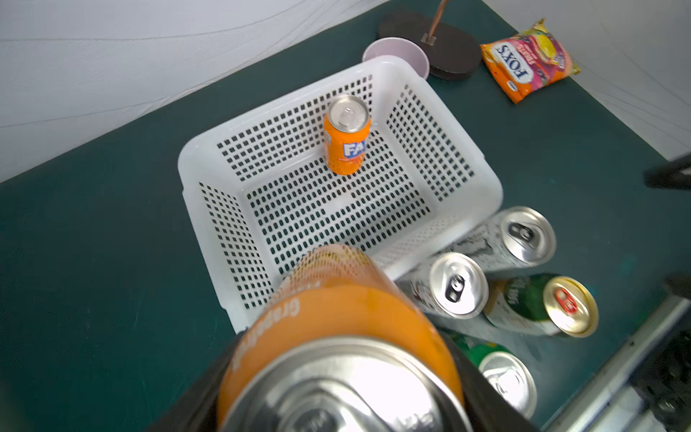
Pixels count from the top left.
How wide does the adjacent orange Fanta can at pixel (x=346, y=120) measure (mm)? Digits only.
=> 56
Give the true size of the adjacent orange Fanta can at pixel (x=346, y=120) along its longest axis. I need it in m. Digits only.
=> 0.112
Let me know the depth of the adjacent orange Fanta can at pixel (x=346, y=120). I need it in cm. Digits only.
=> 30.1
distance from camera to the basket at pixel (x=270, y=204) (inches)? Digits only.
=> 15.2
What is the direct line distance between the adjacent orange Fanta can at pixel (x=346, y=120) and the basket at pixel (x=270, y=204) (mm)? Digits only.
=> 176
